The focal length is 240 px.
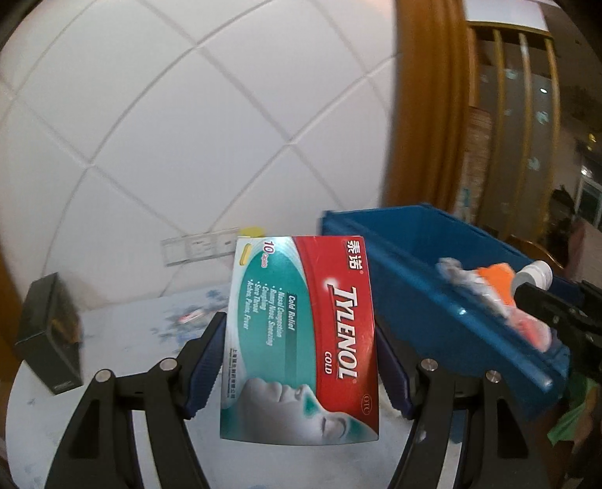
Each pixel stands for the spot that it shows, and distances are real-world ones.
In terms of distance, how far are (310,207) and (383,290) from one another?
0.492m

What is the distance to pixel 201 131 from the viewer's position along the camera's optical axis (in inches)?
21.48

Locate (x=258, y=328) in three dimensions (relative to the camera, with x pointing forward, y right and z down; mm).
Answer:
(100, -19, 36)

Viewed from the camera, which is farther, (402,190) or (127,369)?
(402,190)

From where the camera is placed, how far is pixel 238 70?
51.2 cm

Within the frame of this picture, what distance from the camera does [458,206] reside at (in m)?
1.098

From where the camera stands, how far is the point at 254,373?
87 mm

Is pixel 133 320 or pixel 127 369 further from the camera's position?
pixel 133 320

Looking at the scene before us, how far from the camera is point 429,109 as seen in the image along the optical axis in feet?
2.441

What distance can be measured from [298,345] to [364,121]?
873mm

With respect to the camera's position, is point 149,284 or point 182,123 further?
point 149,284

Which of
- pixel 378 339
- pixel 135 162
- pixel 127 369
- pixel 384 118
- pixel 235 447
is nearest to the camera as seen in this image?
pixel 378 339

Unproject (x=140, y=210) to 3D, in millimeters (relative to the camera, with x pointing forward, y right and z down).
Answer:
(543, -433, -96)

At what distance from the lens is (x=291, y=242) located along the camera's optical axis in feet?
0.402

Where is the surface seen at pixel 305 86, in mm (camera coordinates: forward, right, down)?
(621, 17, -484)

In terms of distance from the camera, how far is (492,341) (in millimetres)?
213

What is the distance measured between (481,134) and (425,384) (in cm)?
146.4

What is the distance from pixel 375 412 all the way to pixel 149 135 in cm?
67.4

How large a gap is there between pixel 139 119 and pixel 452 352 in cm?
79.8

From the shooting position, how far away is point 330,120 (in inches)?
28.05

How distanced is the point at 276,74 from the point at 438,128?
0.650 m

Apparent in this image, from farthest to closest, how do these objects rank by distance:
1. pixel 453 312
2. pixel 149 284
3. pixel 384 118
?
pixel 384 118, pixel 149 284, pixel 453 312

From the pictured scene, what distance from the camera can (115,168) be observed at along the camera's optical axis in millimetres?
460
